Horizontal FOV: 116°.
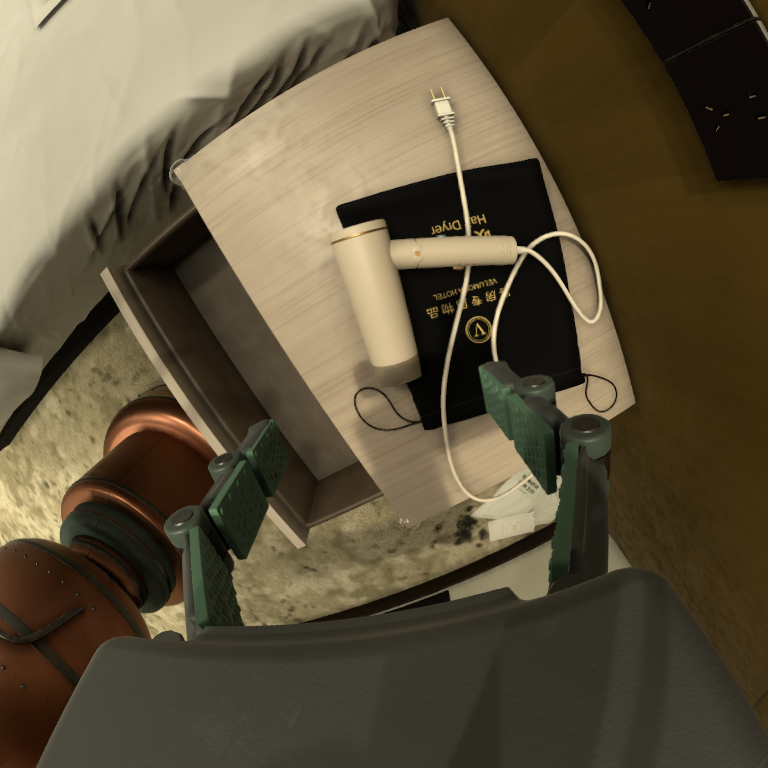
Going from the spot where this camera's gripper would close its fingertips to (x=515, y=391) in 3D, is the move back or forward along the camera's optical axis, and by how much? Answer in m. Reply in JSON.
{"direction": "back", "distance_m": 0.030}

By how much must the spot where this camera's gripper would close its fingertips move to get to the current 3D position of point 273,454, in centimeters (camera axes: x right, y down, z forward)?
(-5.0, 1.3, 0.2)

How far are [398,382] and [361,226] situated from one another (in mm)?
176

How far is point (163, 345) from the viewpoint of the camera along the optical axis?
1.674 ft

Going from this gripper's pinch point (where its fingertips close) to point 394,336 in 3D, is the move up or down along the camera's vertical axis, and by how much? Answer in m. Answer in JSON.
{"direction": "up", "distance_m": 0.070}

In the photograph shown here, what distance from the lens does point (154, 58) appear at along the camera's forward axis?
30.5cm

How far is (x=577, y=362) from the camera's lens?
0.457 metres

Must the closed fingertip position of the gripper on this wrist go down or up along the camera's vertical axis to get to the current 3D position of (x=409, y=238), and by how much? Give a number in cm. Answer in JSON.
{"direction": "up", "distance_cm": 18.7}

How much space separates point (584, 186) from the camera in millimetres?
338

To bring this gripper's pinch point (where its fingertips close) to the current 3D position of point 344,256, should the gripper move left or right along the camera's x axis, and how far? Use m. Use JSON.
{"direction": "left", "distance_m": 0.038}

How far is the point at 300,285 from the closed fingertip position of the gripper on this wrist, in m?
0.313

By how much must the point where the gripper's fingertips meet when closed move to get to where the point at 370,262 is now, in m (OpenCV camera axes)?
(-0.012, -0.141, 0.198)

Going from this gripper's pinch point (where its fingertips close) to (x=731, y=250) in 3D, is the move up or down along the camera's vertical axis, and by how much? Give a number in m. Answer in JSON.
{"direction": "up", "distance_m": 0.118}

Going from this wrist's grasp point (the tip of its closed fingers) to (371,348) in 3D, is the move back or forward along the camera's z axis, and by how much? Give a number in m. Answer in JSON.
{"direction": "forward", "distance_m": 0.242}

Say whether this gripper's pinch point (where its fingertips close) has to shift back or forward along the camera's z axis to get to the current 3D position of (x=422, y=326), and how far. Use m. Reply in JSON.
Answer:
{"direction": "forward", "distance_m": 0.280}

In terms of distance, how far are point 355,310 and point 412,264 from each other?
7.8 centimetres

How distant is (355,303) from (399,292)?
0.048 meters

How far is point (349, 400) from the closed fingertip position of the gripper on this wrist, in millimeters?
316

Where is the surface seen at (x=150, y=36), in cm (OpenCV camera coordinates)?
(-31.8, -47.3, 29.0)

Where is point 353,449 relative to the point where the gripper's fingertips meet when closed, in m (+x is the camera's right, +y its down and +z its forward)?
(-0.039, 0.068, 0.337)
